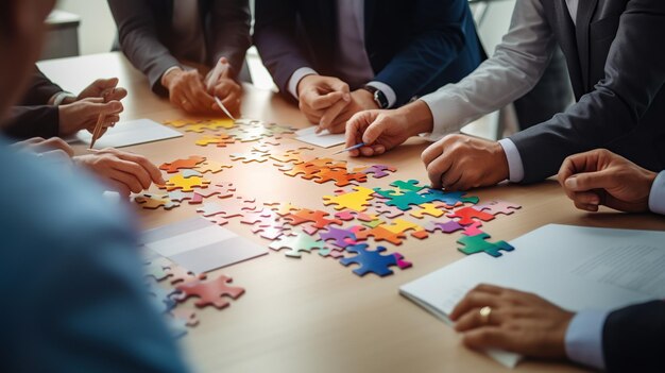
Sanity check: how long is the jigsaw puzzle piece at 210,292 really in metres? 0.08 m.
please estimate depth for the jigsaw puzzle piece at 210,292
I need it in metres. 1.27 m.
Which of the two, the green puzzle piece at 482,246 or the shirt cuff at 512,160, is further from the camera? The shirt cuff.
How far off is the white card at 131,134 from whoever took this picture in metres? 1.96 m.
